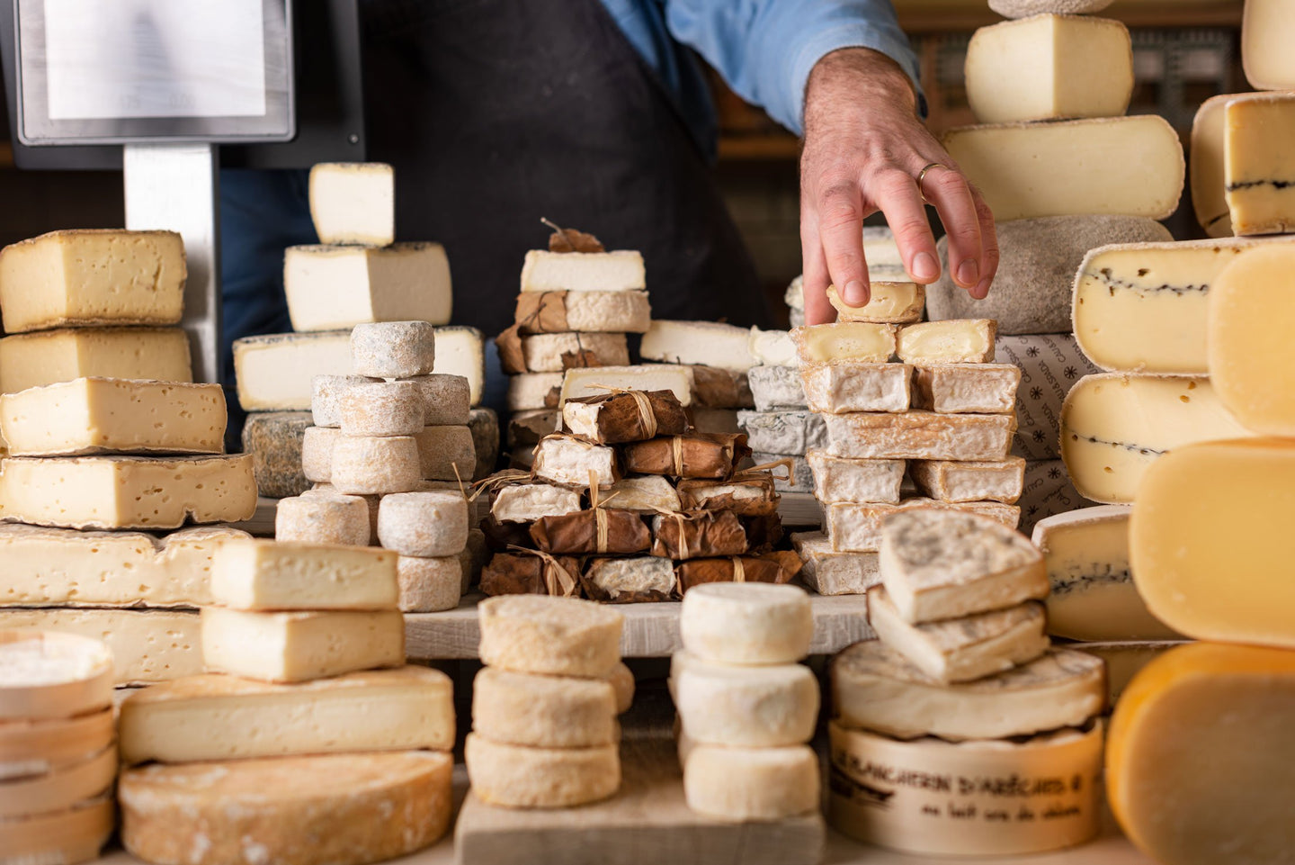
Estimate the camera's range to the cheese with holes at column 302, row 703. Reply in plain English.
The depth of the cheese with holes at column 302, row 703 is 1.070 m.
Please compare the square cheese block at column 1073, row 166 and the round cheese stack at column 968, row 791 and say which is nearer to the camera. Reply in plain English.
Between the square cheese block at column 1073, row 166 and the round cheese stack at column 968, row 791, the one closer to the camera is the round cheese stack.
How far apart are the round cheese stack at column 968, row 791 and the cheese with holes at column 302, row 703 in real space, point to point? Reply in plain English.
Going straight from the round cheese stack at column 968, row 791 to the cheese with holes at column 302, row 703 covers 0.387 m.
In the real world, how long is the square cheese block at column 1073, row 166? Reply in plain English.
A ruler laid along the square cheese block at column 1073, row 166 would read about 0.184 m.
